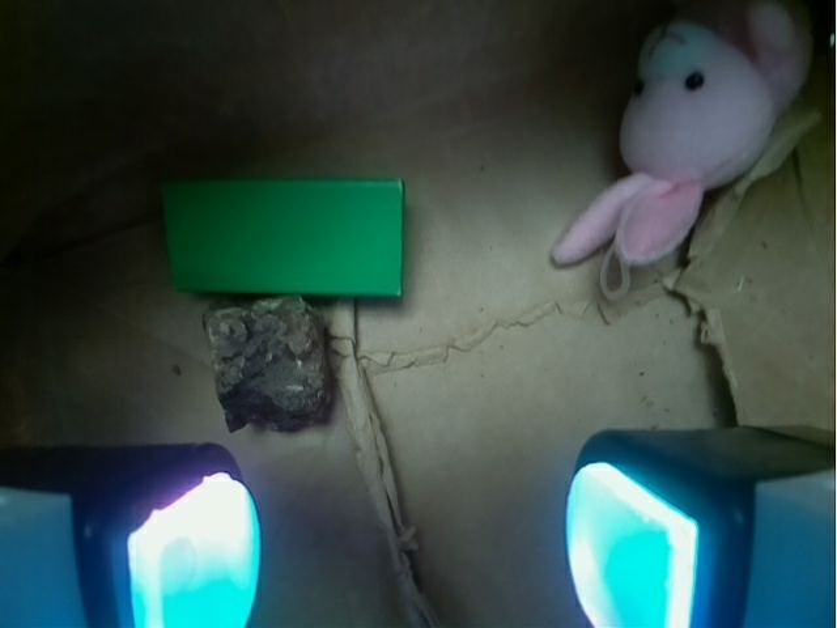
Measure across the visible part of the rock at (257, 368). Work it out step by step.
Physical size ≈ 3.3 cm
Edges: (214, 377), (326, 355)
Apparent size = √((326 - 214)² + (377 - 355)²) = 114 px
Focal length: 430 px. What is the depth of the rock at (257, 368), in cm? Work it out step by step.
Distance from the camera = focal length × physical size / apparent size = 430 × 3.3 / 114 = 12.4 cm
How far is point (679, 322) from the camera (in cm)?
13.8
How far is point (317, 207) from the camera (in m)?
0.132
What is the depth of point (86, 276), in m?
0.162
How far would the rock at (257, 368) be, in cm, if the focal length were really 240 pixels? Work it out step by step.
Distance from the camera = focal length × physical size / apparent size = 240 × 3.3 / 114 = 6.9 cm
